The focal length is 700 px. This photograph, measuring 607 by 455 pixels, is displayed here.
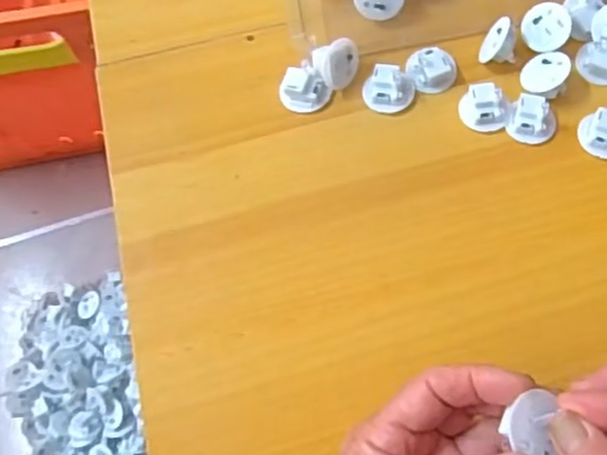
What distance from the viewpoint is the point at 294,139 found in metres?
0.44

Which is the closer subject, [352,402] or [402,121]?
[352,402]

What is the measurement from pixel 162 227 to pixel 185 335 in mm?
66

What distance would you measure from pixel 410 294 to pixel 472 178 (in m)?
0.08

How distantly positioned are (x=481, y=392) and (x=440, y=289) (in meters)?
0.10

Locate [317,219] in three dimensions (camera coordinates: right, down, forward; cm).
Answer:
(1.0, -0.6, 42.5)

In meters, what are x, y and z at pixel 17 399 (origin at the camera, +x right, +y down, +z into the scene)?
(-0.309, 0.187, 0.870)

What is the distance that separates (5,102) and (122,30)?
509 millimetres

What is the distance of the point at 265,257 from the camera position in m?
0.42

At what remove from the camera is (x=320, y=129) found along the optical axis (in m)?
0.44

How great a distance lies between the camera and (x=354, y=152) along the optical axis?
1.430 feet

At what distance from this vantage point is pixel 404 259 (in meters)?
0.41

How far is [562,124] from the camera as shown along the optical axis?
42.1cm

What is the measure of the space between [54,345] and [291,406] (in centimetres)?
57.3

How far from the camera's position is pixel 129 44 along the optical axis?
0.47 meters

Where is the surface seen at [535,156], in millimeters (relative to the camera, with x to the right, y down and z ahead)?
(146, -44, 416)

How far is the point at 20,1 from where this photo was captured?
113.8 cm

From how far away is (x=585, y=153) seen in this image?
16.16 inches

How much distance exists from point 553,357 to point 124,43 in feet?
1.08
